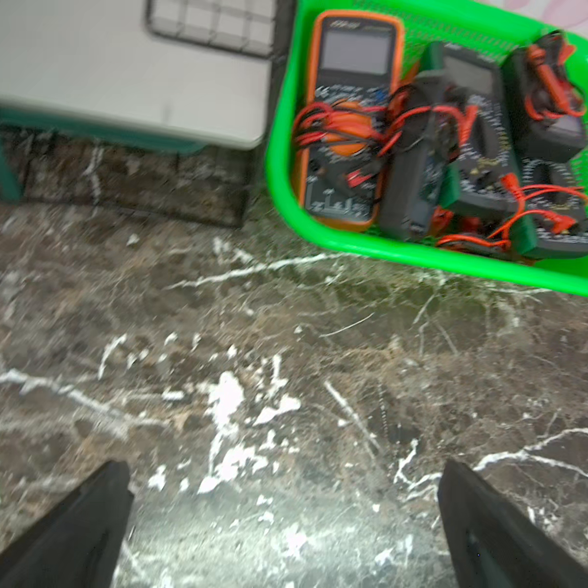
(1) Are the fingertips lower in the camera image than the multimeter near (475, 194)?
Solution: yes
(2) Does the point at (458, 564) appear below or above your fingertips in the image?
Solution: below
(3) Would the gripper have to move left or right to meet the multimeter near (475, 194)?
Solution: right
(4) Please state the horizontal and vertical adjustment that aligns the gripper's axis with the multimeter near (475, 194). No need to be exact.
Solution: 0.17 m to the right, 0.03 m up
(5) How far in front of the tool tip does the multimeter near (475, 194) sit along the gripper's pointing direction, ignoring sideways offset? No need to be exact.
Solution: 0.23 m
